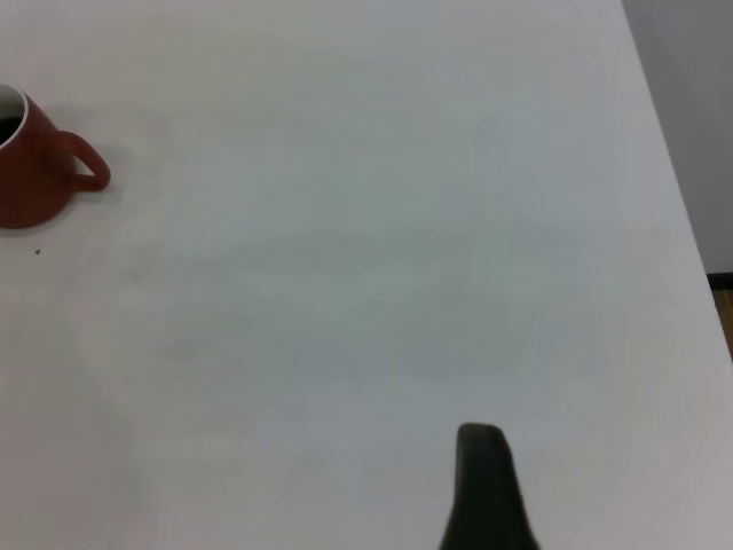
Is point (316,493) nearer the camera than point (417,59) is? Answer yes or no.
Yes
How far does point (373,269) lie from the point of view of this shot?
Approximately 0.550 m.
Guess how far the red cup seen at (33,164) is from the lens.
It's roughly 0.523 m from the lens.
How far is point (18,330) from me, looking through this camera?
It's roughly 0.528 m from the lens.
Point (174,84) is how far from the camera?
Point (174,84) sits about 0.647 m away.
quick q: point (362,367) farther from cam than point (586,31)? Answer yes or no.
No
